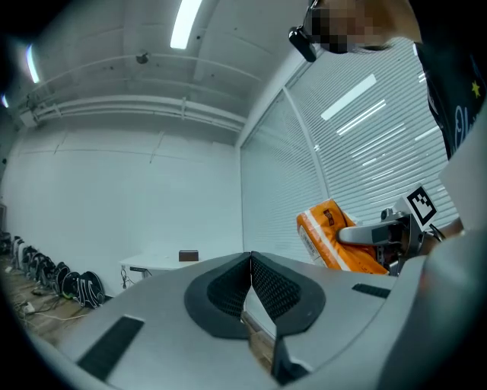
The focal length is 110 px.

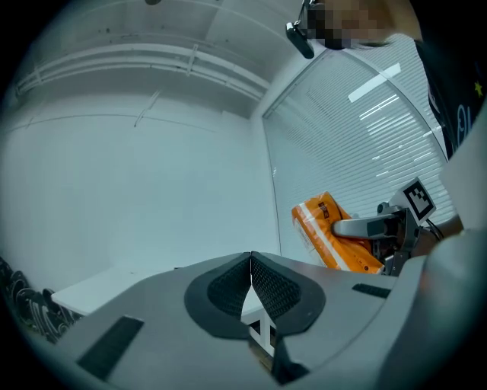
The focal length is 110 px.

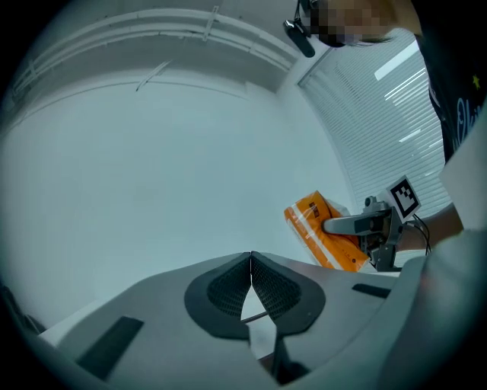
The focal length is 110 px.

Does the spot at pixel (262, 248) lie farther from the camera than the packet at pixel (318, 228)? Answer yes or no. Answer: yes
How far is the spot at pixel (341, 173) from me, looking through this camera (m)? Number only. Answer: 0.59
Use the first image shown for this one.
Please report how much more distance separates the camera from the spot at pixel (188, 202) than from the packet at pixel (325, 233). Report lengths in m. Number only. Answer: 1.39
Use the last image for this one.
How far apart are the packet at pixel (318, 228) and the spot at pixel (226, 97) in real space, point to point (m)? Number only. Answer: 1.03
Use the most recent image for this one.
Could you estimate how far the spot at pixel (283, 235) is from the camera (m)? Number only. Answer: 0.57
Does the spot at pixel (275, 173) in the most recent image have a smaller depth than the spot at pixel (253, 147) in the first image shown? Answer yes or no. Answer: yes
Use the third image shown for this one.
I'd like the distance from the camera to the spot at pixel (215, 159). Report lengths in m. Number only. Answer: 0.54
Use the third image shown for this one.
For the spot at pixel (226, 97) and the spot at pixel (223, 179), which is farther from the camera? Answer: spot at pixel (226, 97)
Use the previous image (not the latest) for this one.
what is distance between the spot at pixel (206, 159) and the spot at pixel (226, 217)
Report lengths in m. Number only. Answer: 0.63
